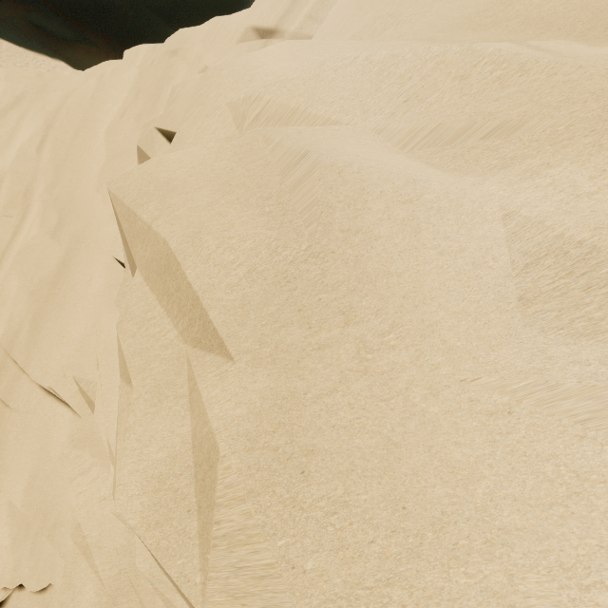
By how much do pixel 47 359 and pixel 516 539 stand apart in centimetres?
786

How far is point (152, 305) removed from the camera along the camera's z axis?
2.09 metres

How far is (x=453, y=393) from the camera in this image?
110 centimetres

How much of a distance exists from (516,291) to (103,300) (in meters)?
6.81

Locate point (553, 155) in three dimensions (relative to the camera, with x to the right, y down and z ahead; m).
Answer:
(1.14, -0.68, 1.39)

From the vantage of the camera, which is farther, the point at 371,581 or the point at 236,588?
the point at 236,588

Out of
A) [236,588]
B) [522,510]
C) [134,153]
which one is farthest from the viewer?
[134,153]

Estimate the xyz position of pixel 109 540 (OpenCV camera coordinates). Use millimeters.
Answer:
(-2282, 2773, 3570)

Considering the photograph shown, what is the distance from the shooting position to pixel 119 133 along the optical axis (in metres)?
9.41

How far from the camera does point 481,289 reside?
1.28 m

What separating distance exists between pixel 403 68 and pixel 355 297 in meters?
1.91

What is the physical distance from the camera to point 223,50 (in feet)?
26.9

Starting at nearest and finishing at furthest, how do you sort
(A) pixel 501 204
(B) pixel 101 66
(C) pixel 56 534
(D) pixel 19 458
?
(A) pixel 501 204 → (C) pixel 56 534 → (D) pixel 19 458 → (B) pixel 101 66

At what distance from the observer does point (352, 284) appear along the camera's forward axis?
4.39ft

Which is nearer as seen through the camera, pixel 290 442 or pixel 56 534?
pixel 290 442

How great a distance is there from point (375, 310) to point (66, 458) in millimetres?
5679

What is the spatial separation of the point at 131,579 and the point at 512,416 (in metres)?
4.42

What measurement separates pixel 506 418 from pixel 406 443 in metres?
0.34

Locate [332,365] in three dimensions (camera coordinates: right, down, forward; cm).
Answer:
(12, 26, 128)

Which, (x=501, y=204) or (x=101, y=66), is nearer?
(x=501, y=204)

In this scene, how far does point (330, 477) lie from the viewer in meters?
1.02

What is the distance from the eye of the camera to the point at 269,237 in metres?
1.54

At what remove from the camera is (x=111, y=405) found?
12.2 feet
